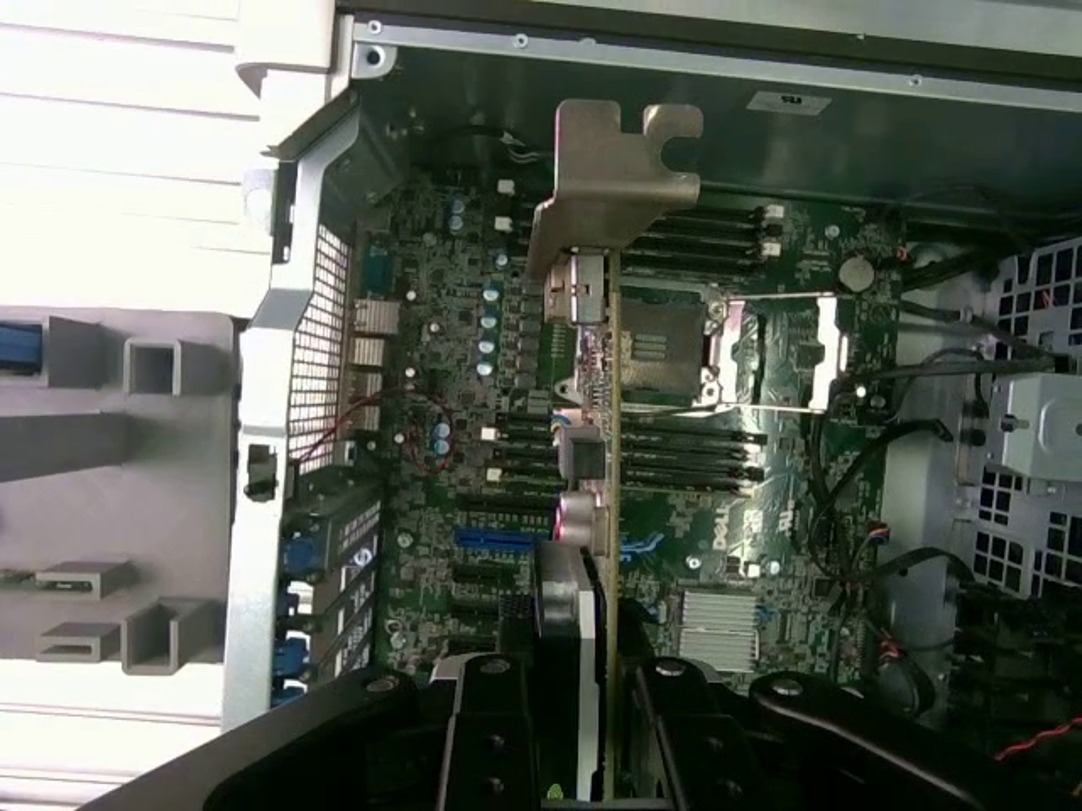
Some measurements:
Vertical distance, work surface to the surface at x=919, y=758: 12.2 inches
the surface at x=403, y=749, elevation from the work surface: 11.7 inches
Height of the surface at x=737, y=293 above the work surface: 0.7 inches
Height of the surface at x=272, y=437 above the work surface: 6.5 inches
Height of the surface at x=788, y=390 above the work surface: 0.6 inches
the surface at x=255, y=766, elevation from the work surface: 12.3 inches
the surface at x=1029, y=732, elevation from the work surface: 3.1 inches
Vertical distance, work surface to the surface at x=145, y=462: 0.0 inches
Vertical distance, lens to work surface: 15.5 inches
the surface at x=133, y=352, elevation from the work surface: 1.7 inches
